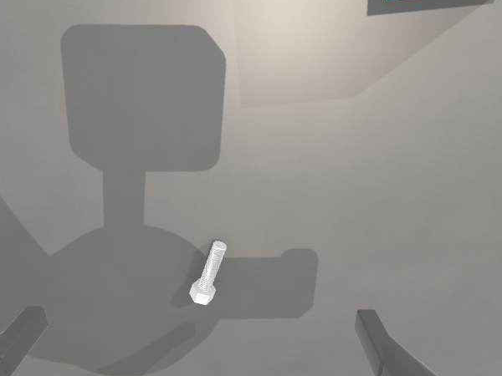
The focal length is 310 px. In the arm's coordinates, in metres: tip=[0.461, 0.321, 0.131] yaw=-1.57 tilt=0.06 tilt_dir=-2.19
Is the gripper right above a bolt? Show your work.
Bolt: at (204, 285)
Where the gripper would land: (206, 243)
Error right in the picture ≈ -0.001 m
Error up in the picture ≈ -0.016 m
Picture right, in the arm's axes = (cos(yaw), sin(yaw)) = (cos(-1.57), sin(-1.57)) = (0.001, -1.000)
Picture up, in the arm's axes = (-sin(yaw), cos(yaw)) = (1.000, 0.001)
Move = error right × picture right + error up × picture up = -0.001 × (0.001, -1.000) + (-0.016) × (1.000, 0.001) = (-0.016, 0.001) m
New position = tip + move = (0.461, 0.321) + (-0.016, 0.001) = (0.445, 0.322) m
Distance to move = √((-0.016)² + 0.001²) = 0.016 m
Lined up (within 0.02 m)? 0.016 < 0.02, so yes
